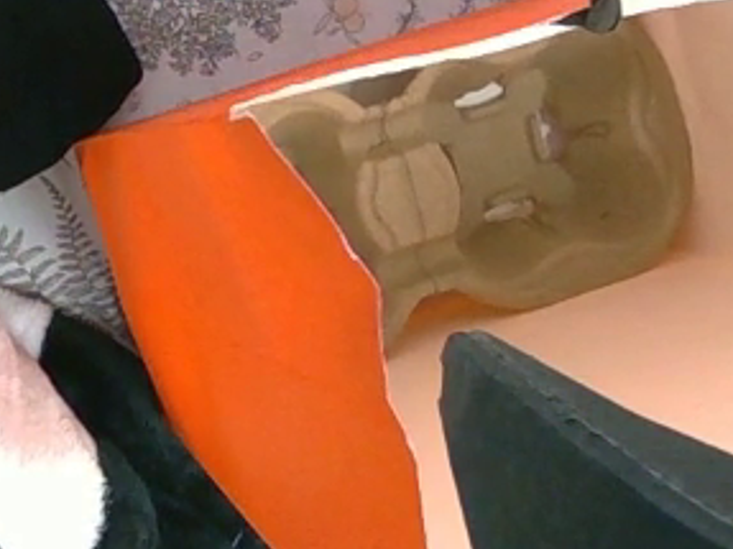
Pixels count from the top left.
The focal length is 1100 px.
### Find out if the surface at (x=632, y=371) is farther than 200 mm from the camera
yes

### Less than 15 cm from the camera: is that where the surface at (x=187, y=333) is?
no

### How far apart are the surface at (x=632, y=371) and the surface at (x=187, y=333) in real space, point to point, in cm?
14.2 cm or so.

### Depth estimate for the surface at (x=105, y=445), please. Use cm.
Roughly 37.6 cm from the viewpoint.

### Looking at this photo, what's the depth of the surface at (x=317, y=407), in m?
0.201 m or so.

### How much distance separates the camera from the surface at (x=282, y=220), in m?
The camera is 0.189 m from the surface at (x=282, y=220).

